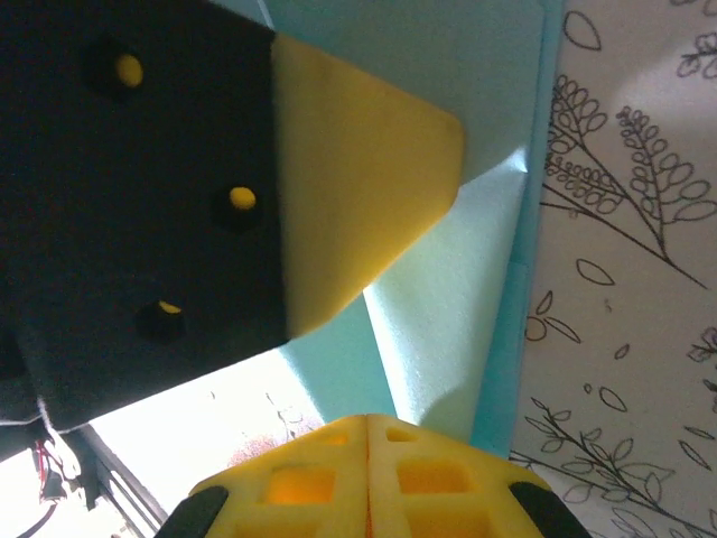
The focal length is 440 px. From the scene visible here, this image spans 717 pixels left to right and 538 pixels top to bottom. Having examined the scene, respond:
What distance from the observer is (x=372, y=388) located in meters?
0.113

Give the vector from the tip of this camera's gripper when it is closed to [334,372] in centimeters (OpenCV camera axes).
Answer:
(-0.9, -0.7, 2.7)

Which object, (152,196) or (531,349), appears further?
(531,349)

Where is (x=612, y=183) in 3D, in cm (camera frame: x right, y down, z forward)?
(3.9, -1.3, 6.7)

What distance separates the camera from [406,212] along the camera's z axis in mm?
65

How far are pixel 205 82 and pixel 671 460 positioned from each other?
9.1 centimetres

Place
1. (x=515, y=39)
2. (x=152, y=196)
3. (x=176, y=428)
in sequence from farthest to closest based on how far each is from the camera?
(x=176, y=428)
(x=515, y=39)
(x=152, y=196)

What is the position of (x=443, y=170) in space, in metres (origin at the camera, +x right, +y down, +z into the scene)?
(0.013, -0.016, 0.071)

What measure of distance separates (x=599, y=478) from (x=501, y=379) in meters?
0.025

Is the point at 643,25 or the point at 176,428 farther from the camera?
the point at 176,428

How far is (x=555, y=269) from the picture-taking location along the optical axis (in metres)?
0.076

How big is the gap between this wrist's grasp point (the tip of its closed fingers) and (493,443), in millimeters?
28

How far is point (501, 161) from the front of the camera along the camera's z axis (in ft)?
0.247

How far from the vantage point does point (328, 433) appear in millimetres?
81

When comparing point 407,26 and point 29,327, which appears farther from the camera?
point 407,26

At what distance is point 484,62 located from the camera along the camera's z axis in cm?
7.3

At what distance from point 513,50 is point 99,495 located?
0.401 metres

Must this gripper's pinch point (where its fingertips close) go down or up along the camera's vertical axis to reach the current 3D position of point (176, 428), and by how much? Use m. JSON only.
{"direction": "down", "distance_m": 0.038}

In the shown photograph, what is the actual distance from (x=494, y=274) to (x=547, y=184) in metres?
0.018

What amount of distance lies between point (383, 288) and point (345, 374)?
0.033 m

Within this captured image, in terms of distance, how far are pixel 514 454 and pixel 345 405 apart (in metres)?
0.047

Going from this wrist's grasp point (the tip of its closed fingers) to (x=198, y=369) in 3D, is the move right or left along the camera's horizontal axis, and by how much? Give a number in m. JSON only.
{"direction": "left", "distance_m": 0.022}

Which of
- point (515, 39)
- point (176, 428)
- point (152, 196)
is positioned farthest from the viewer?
point (176, 428)

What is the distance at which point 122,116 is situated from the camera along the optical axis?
0.144ft

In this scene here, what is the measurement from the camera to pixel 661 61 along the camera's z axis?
5.9 cm

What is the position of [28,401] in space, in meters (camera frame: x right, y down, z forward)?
(-0.047, 0.019, 0.061)

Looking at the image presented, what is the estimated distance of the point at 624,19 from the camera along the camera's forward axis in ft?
0.197
